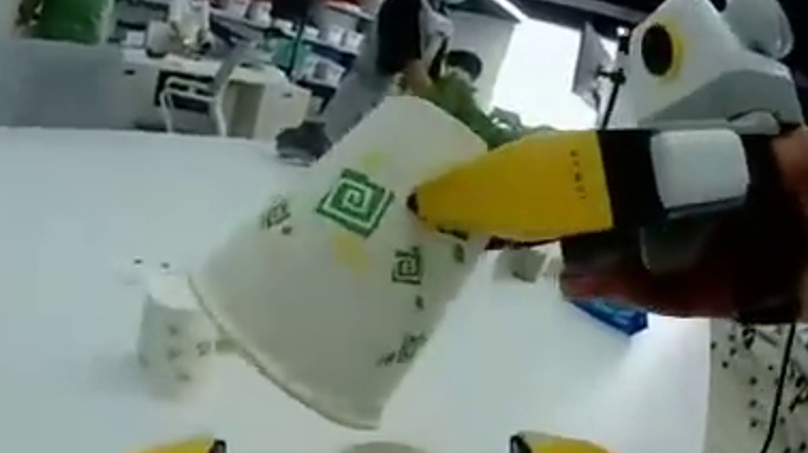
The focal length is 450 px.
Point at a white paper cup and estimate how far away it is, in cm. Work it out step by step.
Location: (330, 287)
Opposite edges: (268, 374), (456, 123)
Apparent size = √((456 − 268)² + (374 − 123)²) = 314 px
Actual size ≈ 8.2 cm
Distance from the camera = focal length × actual size ÷ apparent size = 450 × 8.2 ÷ 314 = 11.8 cm
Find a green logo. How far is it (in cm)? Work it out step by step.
Location: (358, 201)
Opposite edges: (332, 188), (382, 217)
Apparent size = √((382 − 332)² + (217 − 188)²) = 58 px
Actual size ≈ 1.5 cm
Distance from the camera = focal length × actual size ÷ apparent size = 450 × 1.5 ÷ 58 = 11.6 cm
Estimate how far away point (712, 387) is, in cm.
239.3
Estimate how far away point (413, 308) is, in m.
0.115
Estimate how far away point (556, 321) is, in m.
0.679
